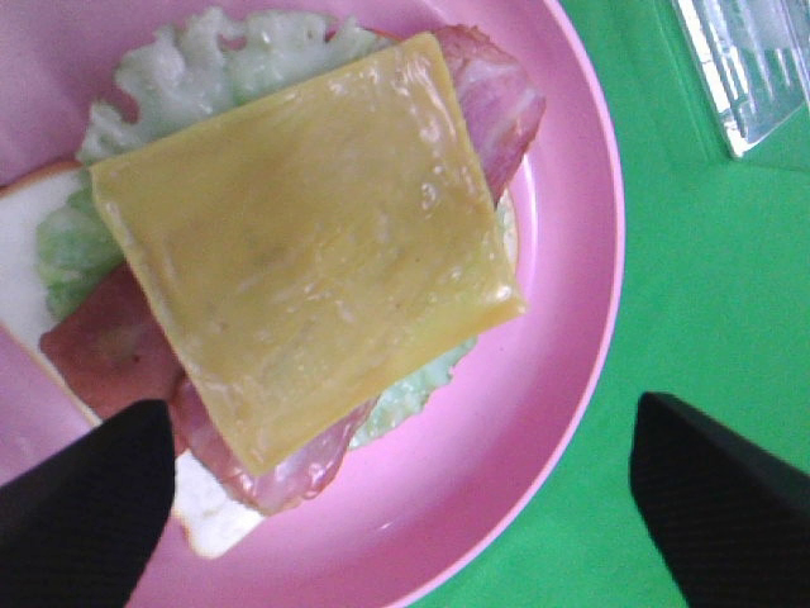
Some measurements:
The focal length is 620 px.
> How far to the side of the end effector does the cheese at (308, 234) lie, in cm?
Estimate: 2.3 centimetres to the left.
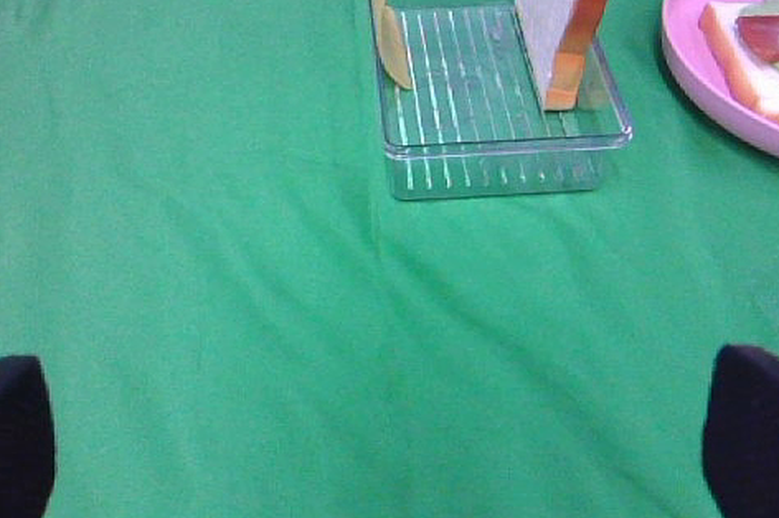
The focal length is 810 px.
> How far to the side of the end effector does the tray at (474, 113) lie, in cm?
Estimate: 6.5 centimetres to the right.
